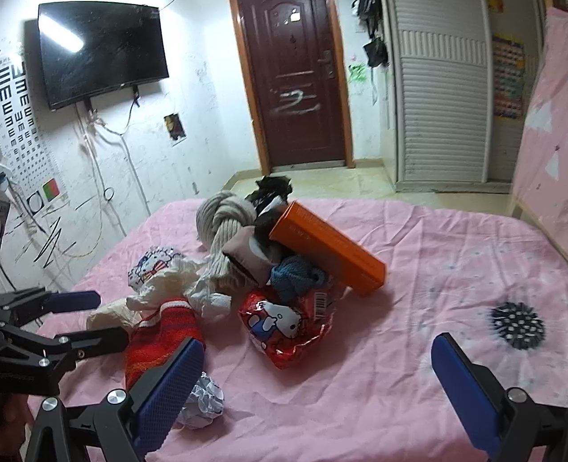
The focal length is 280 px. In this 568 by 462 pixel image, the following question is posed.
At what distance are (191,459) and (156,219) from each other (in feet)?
1.218

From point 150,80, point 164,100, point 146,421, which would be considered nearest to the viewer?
point 146,421

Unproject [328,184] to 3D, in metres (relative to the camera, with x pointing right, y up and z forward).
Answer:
(0.370, 0.393, 2.286)

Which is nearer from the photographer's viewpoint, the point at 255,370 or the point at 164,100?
the point at 255,370

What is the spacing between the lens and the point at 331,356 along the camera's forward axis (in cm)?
16.7

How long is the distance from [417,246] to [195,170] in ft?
6.555

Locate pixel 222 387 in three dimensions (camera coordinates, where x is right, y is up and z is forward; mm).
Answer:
(-44, -102, 159)

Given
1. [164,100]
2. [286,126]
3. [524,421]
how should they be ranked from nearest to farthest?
[524,421]
[164,100]
[286,126]

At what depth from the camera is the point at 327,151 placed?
2.537m

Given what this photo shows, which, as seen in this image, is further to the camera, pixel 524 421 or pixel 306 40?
pixel 306 40

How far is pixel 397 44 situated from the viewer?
4.540ft

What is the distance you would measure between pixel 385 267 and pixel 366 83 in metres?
2.381

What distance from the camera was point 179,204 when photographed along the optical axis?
17.52 inches

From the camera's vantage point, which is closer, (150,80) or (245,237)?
(245,237)

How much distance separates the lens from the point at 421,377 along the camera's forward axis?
5.37 inches

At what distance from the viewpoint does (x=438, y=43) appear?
4.265 feet

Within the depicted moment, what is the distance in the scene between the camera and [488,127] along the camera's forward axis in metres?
1.512

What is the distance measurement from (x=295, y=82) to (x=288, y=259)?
2454 millimetres

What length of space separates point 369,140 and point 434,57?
108.8cm

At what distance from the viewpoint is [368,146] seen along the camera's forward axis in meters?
2.424

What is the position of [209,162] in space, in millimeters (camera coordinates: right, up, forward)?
(-636, 590, 2230)

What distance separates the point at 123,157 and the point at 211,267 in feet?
4.464

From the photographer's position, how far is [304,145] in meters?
2.545
